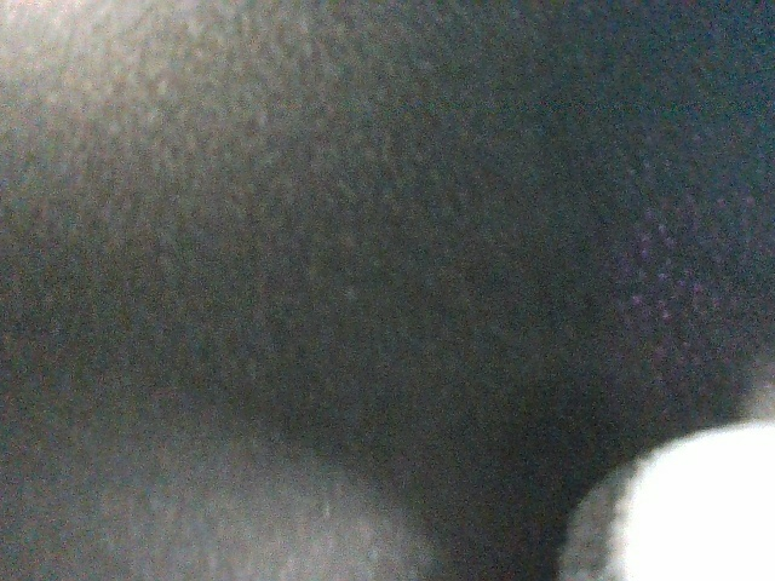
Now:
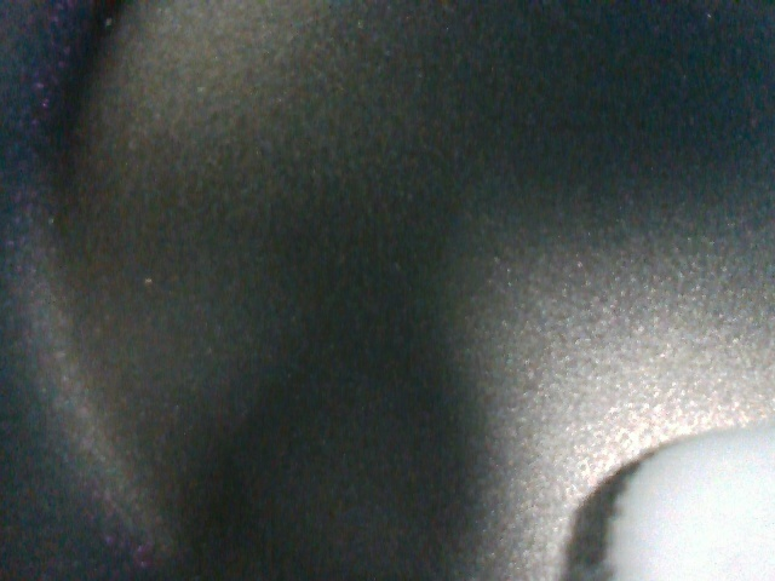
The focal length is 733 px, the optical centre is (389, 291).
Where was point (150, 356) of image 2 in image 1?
out of view
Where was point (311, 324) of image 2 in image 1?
[77, 349]
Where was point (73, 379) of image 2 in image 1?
out of view
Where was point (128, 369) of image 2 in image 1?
out of view
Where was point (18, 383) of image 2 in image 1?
out of view
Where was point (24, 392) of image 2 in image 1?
out of view
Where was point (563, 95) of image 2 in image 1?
out of view
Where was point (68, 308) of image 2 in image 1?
out of view
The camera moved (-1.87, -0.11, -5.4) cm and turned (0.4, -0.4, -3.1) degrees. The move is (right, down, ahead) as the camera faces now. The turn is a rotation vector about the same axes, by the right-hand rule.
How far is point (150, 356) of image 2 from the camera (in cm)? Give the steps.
Same point in image 1: out of view, so can't triangulate
Estimated depth ≈ 13.3 cm
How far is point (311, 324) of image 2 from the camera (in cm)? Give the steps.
Same point in image 1: (77, 349)
Lens distortion: small
With the camera's turn undone = (77, 349) rotated by (-0.4, 0.4, 3.1) degrees = (80, 337)
Shift in x = 80 - 311 = -231 px
Pixels from centre = 80 - 389 = -309 px
Depth = (focal length × move right - pixels from centre × move ahead) / shift = (733 × (-1.87) - (-309) × (-5.4)) / (-231) = (-1370.71 - 1668.6) / (-231) = -3039.31 / (-231) = 13.2 cm
